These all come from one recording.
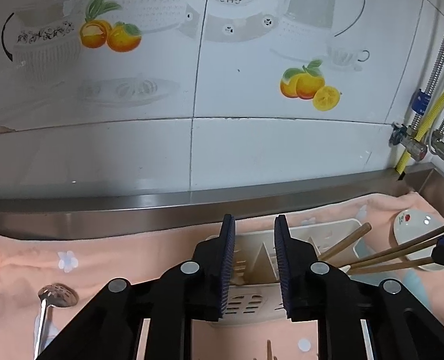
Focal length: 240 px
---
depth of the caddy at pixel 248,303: 23.5 cm
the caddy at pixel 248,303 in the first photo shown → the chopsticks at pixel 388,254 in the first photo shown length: 16.3 cm
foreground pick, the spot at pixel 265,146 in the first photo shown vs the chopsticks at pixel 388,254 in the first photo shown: the chopsticks at pixel 388,254 in the first photo shown
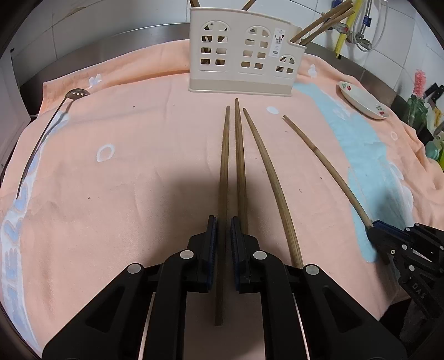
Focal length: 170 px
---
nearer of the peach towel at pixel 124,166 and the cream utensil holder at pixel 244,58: the peach towel
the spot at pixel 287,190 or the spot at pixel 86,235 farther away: the spot at pixel 287,190
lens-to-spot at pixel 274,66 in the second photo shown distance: 22.6 cm
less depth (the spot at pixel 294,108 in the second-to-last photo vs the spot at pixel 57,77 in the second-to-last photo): the spot at pixel 57,77 in the second-to-last photo
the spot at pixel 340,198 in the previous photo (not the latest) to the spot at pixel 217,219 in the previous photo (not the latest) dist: 23.2 cm
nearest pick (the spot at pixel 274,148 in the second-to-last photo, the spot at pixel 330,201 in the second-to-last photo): the spot at pixel 274,148 in the second-to-last photo
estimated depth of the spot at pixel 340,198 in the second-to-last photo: 40.0 cm
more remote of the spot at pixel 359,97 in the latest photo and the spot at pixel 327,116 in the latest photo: the spot at pixel 359,97 in the latest photo
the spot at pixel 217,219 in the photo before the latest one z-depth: 34.3 cm
